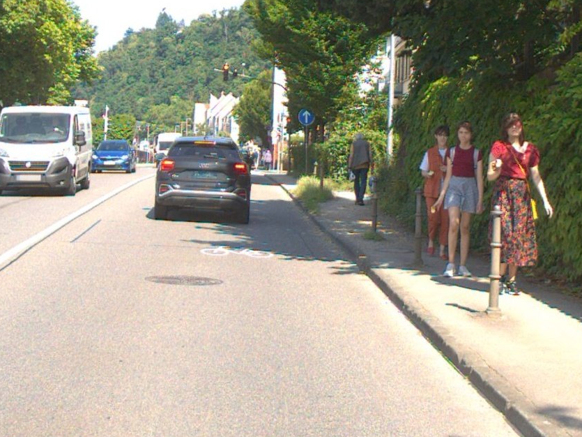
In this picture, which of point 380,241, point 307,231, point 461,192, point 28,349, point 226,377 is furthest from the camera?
point 307,231

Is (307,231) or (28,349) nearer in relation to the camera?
(28,349)

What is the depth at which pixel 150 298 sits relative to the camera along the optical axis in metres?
10.4

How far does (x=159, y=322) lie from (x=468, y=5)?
607cm

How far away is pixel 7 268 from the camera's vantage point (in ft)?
39.9

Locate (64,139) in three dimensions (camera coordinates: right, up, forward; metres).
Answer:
(-5.62, 1.87, 27.57)

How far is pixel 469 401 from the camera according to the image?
6994 millimetres

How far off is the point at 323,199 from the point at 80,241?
12294 millimetres

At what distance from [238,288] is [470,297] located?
2324 mm

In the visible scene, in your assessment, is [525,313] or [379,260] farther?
[379,260]

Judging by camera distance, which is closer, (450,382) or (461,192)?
(450,382)

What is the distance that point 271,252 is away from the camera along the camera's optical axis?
15.1 metres

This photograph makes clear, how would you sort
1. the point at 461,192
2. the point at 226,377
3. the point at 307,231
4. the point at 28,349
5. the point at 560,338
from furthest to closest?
the point at 307,231, the point at 461,192, the point at 560,338, the point at 28,349, the point at 226,377

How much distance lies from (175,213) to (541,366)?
15.2 meters

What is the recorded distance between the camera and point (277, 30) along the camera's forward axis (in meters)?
42.2

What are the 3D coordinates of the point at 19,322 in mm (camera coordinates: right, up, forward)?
(-2136, -779, 8808)

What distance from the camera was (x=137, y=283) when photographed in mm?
11461

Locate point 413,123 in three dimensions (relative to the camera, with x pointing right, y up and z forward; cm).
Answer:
(231, 170, 2129)

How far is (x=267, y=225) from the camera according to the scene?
1992 cm

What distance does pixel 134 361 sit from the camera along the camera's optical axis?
24.7 feet

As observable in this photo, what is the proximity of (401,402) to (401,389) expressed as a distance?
37 cm

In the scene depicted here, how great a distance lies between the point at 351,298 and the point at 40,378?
188 inches

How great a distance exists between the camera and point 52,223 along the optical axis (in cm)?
1798
